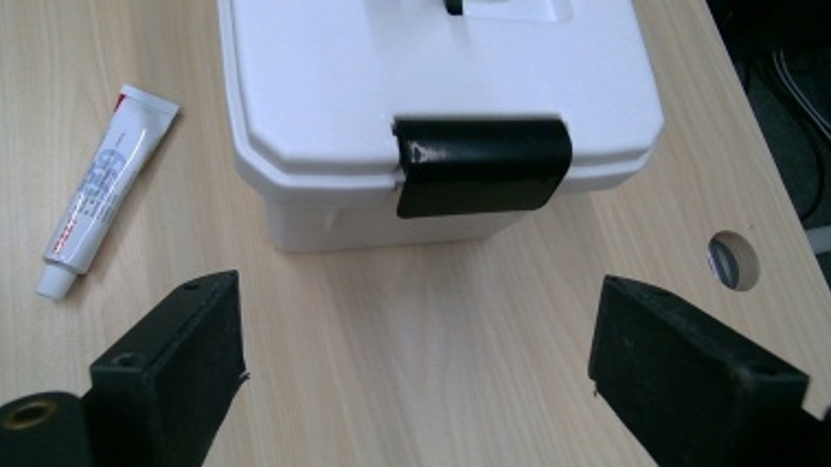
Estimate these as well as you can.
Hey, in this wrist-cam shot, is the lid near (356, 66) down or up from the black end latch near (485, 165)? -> Up.
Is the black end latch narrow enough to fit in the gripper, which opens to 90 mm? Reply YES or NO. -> YES.
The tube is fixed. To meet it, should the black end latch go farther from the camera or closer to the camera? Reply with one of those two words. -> Farther.
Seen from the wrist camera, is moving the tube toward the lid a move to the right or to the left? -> Right.
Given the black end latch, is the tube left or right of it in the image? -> Left.
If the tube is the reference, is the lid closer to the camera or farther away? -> Closer.
